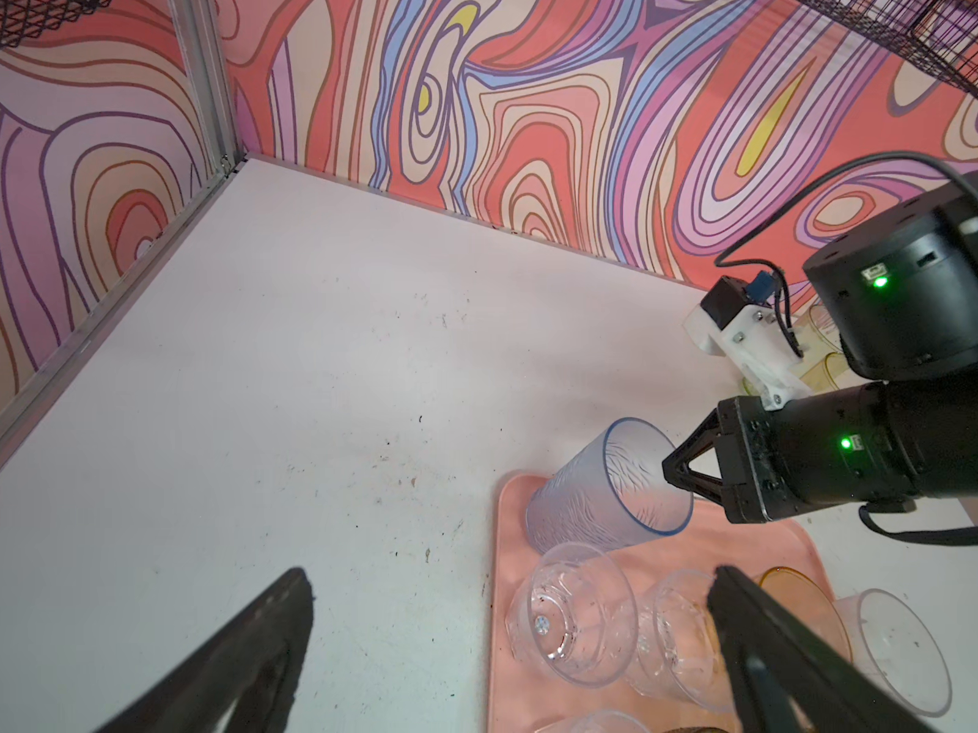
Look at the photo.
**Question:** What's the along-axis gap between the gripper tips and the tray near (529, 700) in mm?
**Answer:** about 111 mm

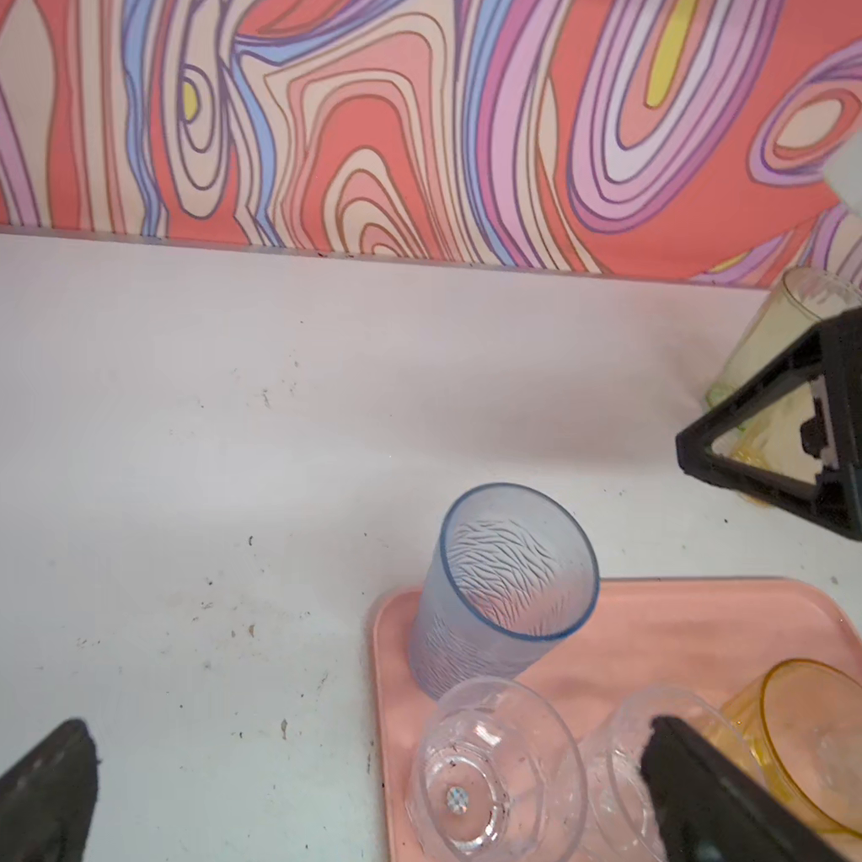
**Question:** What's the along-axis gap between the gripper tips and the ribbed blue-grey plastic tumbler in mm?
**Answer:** about 201 mm

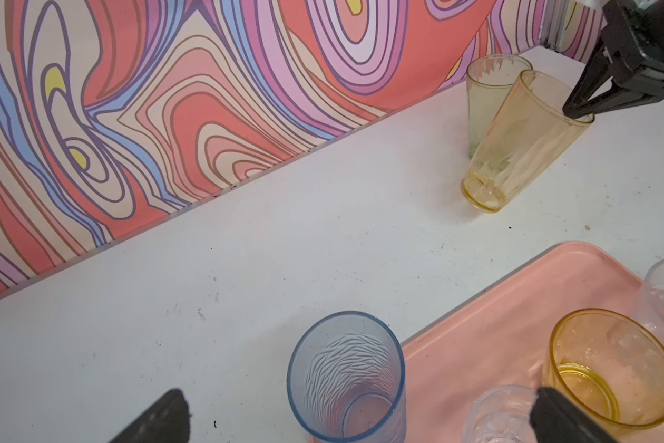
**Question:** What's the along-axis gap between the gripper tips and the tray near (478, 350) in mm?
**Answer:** about 208 mm

